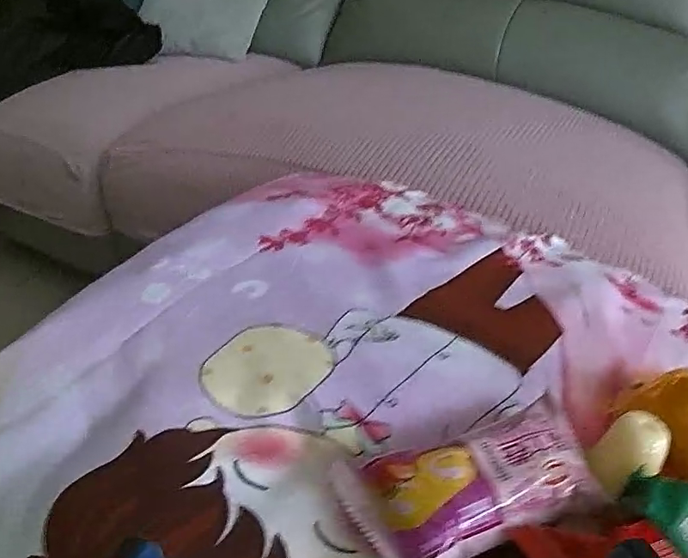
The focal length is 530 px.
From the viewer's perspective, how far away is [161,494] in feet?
0.646

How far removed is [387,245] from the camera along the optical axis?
36.5 centimetres

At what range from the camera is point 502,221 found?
1.465 ft

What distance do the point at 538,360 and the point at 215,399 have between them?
169 millimetres

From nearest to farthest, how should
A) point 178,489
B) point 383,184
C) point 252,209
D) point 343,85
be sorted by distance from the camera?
point 178,489 → point 252,209 → point 383,184 → point 343,85

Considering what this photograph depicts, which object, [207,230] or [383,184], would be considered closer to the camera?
[207,230]

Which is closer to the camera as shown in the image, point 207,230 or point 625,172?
point 207,230

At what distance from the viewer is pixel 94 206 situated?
0.739 metres

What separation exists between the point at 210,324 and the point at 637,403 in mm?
228

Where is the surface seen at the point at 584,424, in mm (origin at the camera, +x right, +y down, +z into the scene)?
(121, 70, 239)

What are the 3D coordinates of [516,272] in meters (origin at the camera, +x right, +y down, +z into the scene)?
(0.117, -0.007, 0.348)

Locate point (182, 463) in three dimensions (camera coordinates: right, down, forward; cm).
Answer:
(-7.1, 7.6, 21.0)

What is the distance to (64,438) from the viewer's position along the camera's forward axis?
219 millimetres

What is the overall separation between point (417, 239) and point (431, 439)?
0.179m

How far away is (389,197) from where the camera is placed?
0.436 meters

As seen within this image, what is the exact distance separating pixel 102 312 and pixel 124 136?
20.38 inches

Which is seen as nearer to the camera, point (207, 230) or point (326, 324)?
point (326, 324)

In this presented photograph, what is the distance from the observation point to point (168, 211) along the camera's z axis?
0.648m

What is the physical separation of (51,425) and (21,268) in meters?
1.110

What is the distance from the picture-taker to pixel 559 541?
0.519ft

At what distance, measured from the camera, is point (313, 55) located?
1.096 meters

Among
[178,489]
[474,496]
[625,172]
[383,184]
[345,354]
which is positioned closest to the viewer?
[474,496]

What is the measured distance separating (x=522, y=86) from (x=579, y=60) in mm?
118
